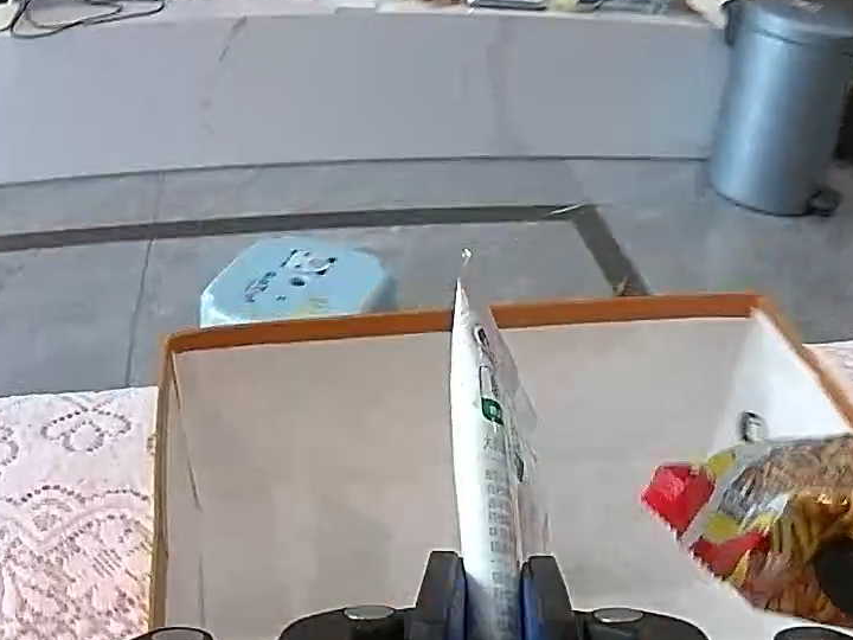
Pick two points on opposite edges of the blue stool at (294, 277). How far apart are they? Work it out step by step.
Actual size ≈ 22.1 cm
Edge pixels: (208, 285), (387, 269)
Size in pixels = √((387 - 208)² + (285 - 269)²) = 180 px
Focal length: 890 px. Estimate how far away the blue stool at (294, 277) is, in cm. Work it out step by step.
Depth = focal length × actual size / size in pixels = 890 × 22.1 / 180 = 109.3 cm
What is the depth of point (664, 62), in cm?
160.5
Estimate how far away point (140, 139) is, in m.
1.49
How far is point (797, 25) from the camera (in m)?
1.42
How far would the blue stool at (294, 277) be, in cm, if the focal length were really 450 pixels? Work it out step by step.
Depth = focal length × actual size / size in pixels = 450 × 22.1 / 180 = 55.2 cm
